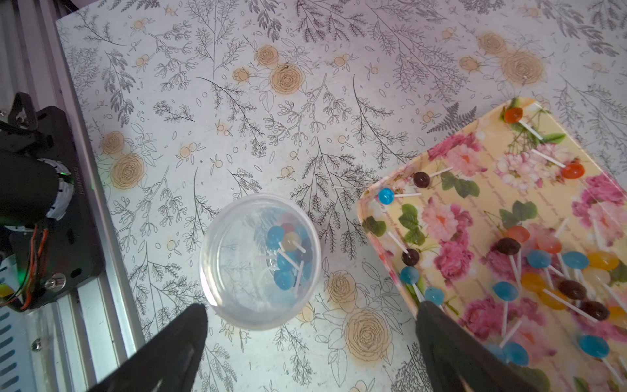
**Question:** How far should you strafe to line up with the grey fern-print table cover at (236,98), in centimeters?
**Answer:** Left by 8.8 centimetres.

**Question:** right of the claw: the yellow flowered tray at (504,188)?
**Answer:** Yes.

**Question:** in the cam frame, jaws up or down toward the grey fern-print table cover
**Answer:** Up.

